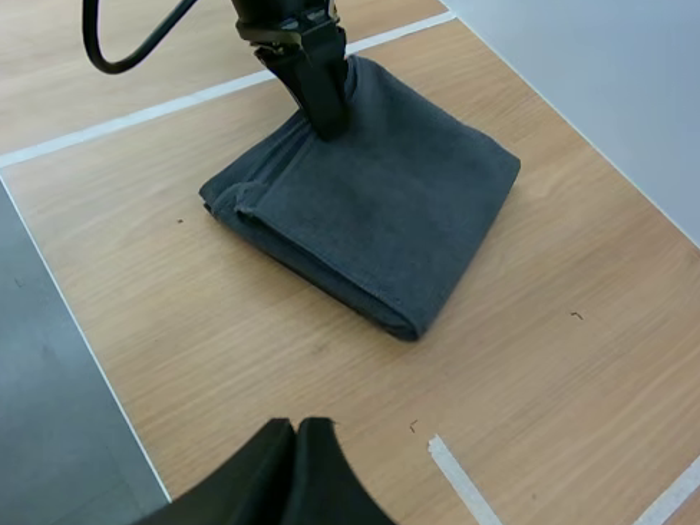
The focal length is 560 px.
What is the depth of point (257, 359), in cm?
35.1
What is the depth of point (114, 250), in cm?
37.0
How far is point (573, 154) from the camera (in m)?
0.495
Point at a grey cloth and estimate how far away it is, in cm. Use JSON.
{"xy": [379, 213], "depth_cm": 39.9}
